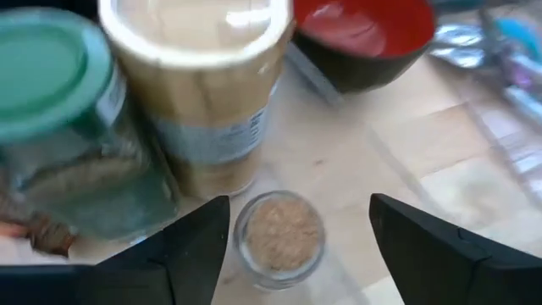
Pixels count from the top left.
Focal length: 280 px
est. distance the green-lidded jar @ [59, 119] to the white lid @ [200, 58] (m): 0.039
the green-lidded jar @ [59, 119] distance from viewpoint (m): 0.069
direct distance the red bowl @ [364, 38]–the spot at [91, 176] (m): 0.202
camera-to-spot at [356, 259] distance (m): 0.165
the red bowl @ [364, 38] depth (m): 0.210
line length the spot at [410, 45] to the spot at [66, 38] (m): 0.193
